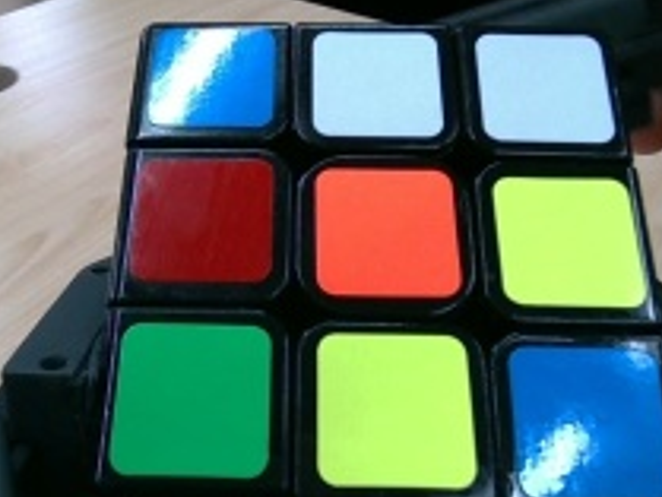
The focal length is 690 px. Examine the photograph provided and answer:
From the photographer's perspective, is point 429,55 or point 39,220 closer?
point 429,55

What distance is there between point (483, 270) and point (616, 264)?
0.01m

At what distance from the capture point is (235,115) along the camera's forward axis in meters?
0.08

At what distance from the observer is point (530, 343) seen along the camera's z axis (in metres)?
0.07

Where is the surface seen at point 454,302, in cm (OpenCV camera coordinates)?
(1.3, 0.6, 7.6)

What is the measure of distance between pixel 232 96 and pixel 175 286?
2.5cm

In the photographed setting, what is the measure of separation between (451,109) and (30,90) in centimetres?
40.1

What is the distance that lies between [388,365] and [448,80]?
3.6 cm

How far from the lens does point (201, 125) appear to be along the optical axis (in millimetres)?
84

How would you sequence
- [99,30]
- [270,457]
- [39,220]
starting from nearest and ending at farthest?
1. [270,457]
2. [39,220]
3. [99,30]

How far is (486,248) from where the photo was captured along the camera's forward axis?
3.07 inches

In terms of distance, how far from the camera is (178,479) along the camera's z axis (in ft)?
0.22

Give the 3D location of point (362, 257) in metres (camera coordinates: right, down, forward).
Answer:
(0.003, 0.001, 0.077)

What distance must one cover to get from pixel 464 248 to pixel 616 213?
0.02m

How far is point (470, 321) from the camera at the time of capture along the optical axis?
76mm

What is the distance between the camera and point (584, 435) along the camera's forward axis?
71 millimetres

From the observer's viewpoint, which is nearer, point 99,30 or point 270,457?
point 270,457

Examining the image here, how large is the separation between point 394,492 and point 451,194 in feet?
0.11

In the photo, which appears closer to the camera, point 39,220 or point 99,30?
point 39,220

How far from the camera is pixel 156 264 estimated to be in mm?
76

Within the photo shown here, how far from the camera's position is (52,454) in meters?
0.07

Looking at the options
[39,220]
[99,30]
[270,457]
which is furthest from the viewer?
[99,30]

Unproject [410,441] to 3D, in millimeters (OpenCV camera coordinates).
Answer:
(8, 19, 69)
